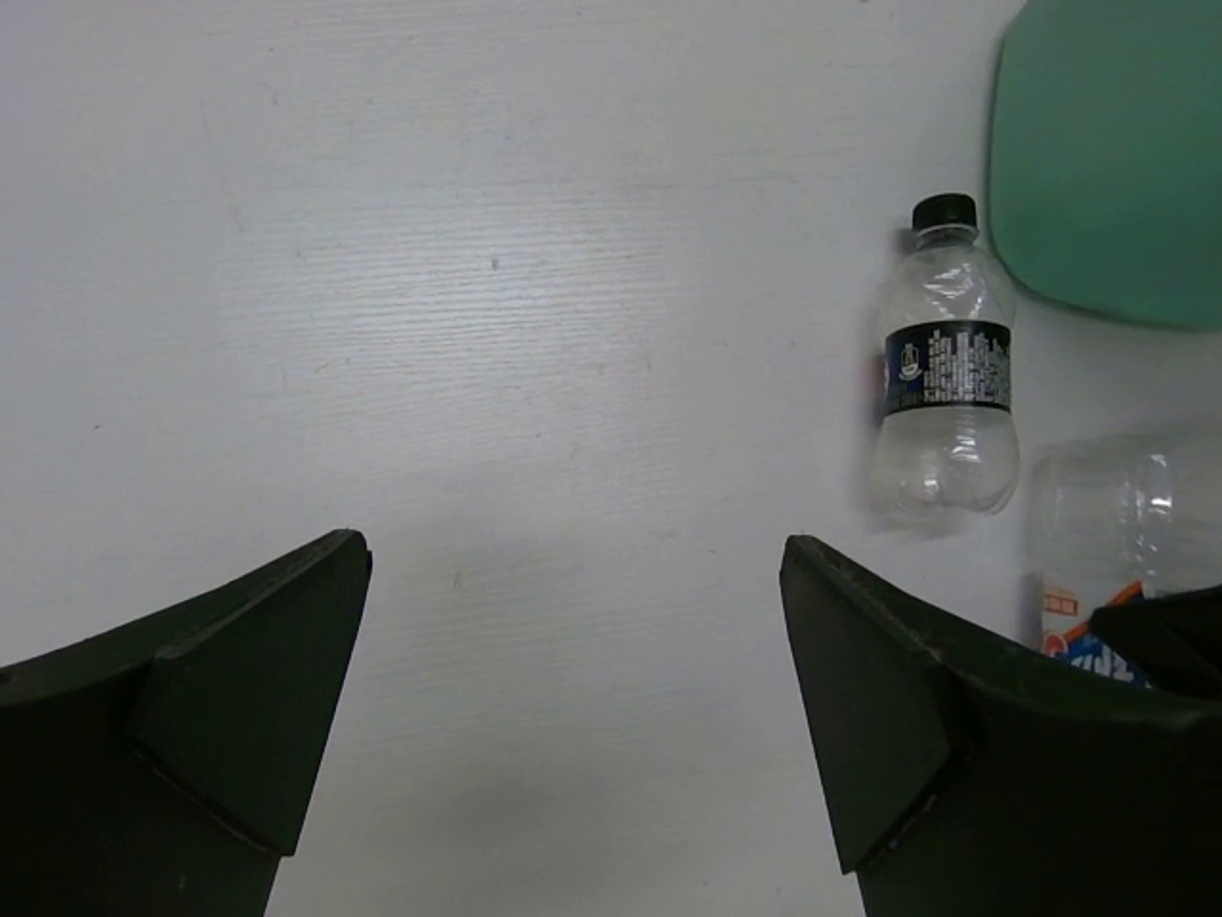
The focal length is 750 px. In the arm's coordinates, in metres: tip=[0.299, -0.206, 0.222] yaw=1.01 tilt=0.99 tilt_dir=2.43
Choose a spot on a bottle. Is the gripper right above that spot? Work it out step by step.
Bottle: at (948, 440)
Where the gripper would land: (494, 538)
Gap right in the image ≈ 0.200 m
Gap up in the image ≈ 0.044 m
Image right, in the arm's axes = (cos(yaw), sin(yaw)) = (cos(1.01), sin(1.01)) = (0.532, 0.847)
Image up, in the arm's axes = (-sin(yaw), cos(yaw)) = (-0.847, 0.532)
Move = gap right × image right + gap up × image up = 0.200 × (0.532, 0.847) + 0.044 × (-0.847, 0.532) = (0.069, 0.193) m
Goal = tip + move = (0.299, -0.206) + (0.069, 0.193) = (0.368, -0.013) m
Distance to move = √(0.069² + 0.193²) = 0.205 m
Lined up (within 0.02 m)? 0.205 ≥ 0.02, so no
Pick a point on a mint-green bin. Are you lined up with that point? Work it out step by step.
Mint-green bin: at (1104, 170)
Where the gripper would land: (494, 538)
Gap right in the image ≈ 0.263 m
Gap up in the image ≈ 0.164 m
Image right, in the arm's axes = (cos(yaw), sin(yaw)) = (cos(1.01), sin(1.01)) = (0.532, 0.847)
Image up, in the arm's axes = (-sin(yaw), cos(yaw)) = (-0.847, 0.532)
Move = gap right × image right + gap up × image up = 0.263 × (0.532, 0.847) + 0.164 × (-0.847, 0.532) = (0.001, 0.310) m
Goal = tip + move = (0.299, -0.206) + (0.001, 0.310) = (0.300, 0.104) m
Distance to move = √(0.001² + 0.310²) = 0.310 m
Lined up (within 0.02 m)? 0.310 ≥ 0.02, so no
